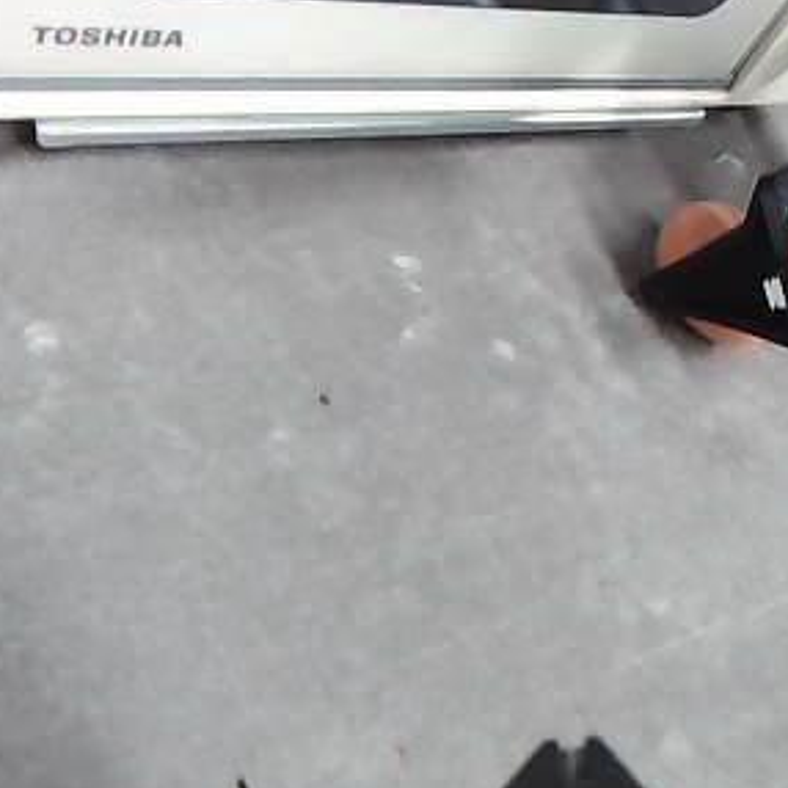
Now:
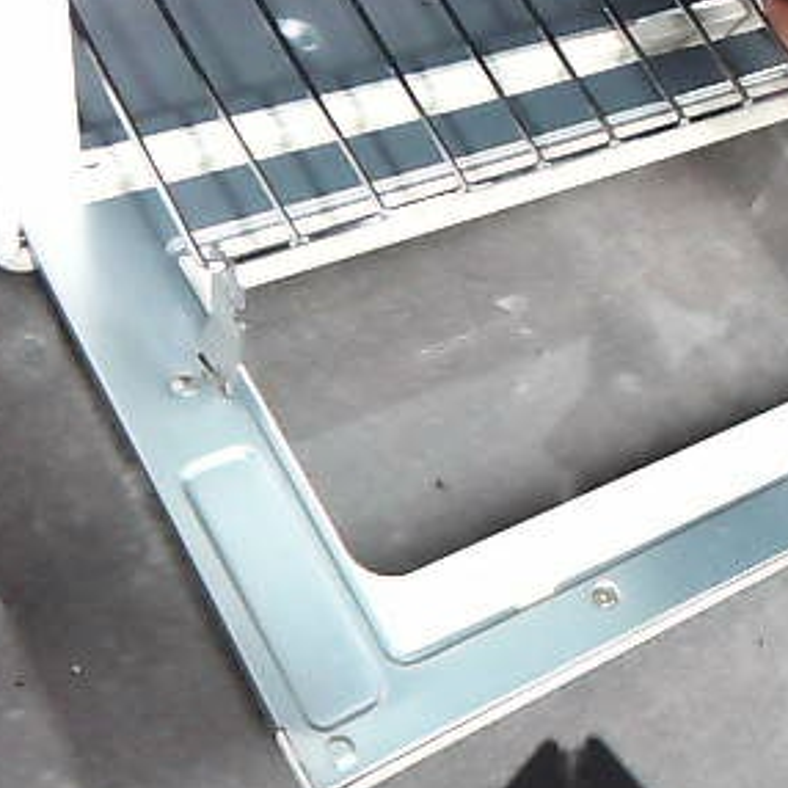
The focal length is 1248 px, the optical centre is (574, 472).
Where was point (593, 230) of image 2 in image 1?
[486, 219]
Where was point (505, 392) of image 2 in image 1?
[393, 333]
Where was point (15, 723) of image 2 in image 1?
out of view
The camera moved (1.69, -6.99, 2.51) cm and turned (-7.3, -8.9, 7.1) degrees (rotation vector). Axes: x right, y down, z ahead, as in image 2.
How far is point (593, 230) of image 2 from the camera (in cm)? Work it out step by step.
Same point in image 1: (486, 219)
Lens distortion: small
With the camera's turn undone = (486, 219) rotated by (7.3, 8.9, -7.1) degrees = (639, 50)
Shift in y = 50 - 230 = -180 px
Pixels from centre = 50 - 472 = -422 px
Depth = (focal length * move down - pixels from centre * move ahead) / shift = (1248 * (-6.99) - (-422) * 2.51) / (-180) = (-8723.52 - (-1059.22)) / (-180) = -7664.3 / (-180) = 42.6 cm
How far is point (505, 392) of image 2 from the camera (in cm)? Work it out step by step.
Same point in image 1: (393, 333)
Lens distortion: small
With the camera's turn undone = (393, 333) rotated by (7.3, 8.9, -7.1) degrees = (560, 183)
Shift in y = 183 - 392 = -209 px
Pixels from centre = 183 - 472 = -289 px
Depth = (focal length * move down - pixels from centre * move ahead) / shift = (1248 * (-6.99) - (-289) * 2.51) / (-209) = (-8723.52 - (-725.39)) / (-209) = -7998.13 / (-209) = 38.3 cm
